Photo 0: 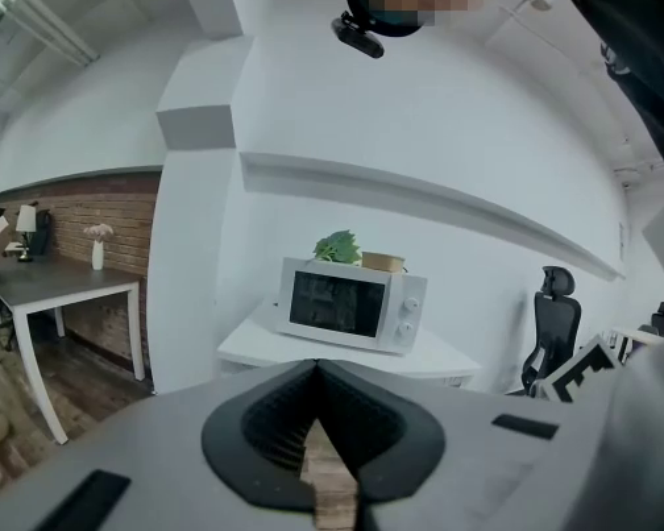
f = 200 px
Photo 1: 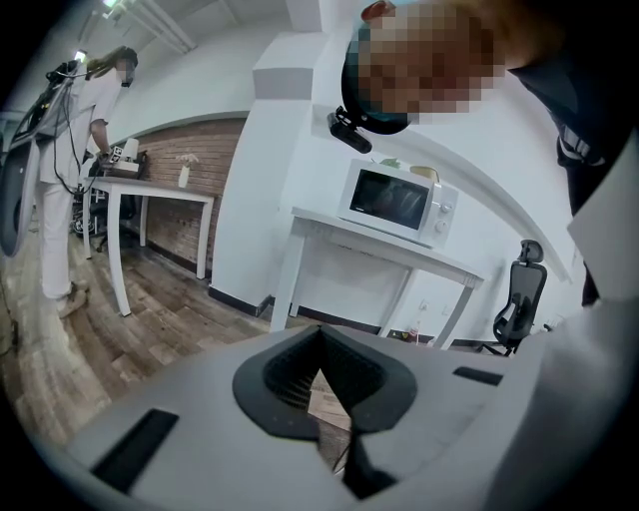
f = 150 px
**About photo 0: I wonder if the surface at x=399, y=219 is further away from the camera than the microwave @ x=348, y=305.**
Yes

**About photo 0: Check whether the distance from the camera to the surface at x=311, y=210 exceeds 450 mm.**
Yes

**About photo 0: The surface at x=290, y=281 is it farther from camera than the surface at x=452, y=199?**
No

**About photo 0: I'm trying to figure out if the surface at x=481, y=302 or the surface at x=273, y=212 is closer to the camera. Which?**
The surface at x=273, y=212

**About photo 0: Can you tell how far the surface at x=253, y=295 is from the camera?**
1022 mm

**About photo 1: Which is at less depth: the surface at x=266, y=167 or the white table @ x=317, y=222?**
The white table @ x=317, y=222

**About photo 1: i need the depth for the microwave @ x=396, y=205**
501 mm

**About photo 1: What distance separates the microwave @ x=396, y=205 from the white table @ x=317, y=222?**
310 mm

